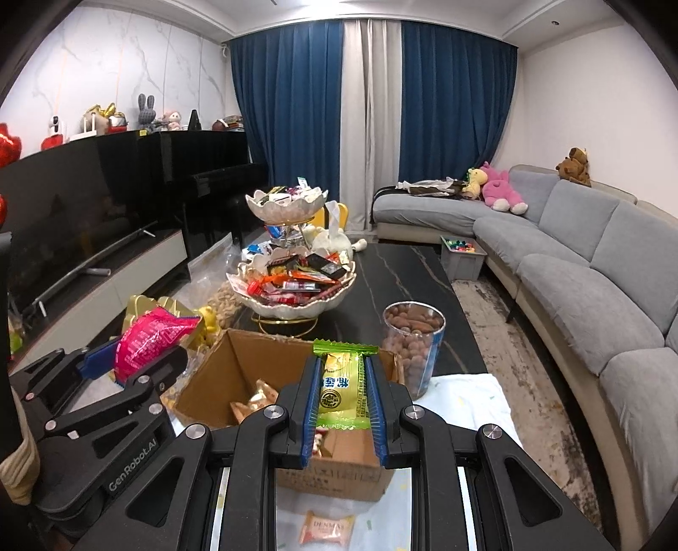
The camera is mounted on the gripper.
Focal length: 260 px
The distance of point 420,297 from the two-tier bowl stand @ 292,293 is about 367 millimeters.
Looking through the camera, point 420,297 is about 702 millimeters away.
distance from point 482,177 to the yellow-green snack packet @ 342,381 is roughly 2594 millimeters
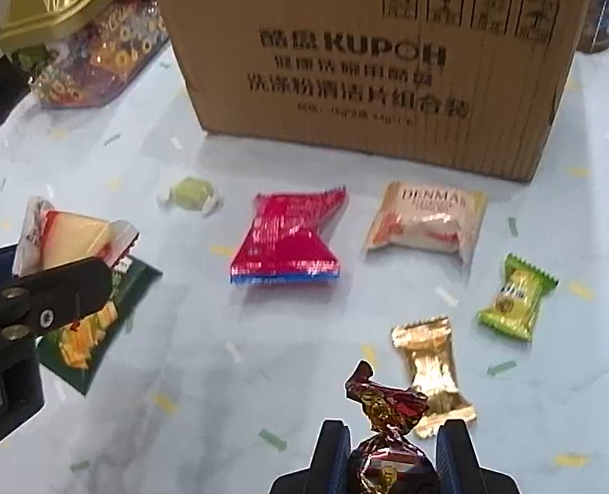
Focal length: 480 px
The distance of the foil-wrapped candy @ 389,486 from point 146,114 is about 361 millimeters.
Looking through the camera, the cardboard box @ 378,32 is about 228 millimeters away.
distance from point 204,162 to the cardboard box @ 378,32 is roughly 159 millimeters
